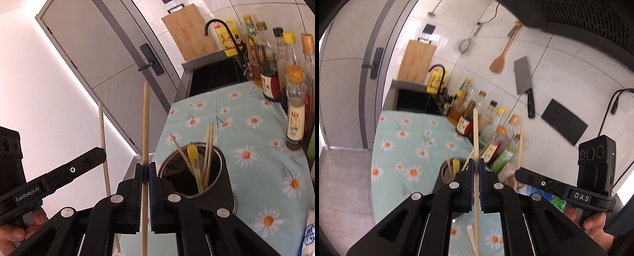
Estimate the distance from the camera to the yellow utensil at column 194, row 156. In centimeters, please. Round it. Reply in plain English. It's roughly 25 centimetres from the lens.
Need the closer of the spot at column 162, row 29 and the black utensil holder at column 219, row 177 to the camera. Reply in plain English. That would be the black utensil holder at column 219, row 177.
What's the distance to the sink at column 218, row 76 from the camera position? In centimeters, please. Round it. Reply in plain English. Looks like 100 centimetres.
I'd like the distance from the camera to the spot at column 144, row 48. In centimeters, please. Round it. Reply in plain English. Maybe 110 centimetres.
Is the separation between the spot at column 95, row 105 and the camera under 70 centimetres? nope
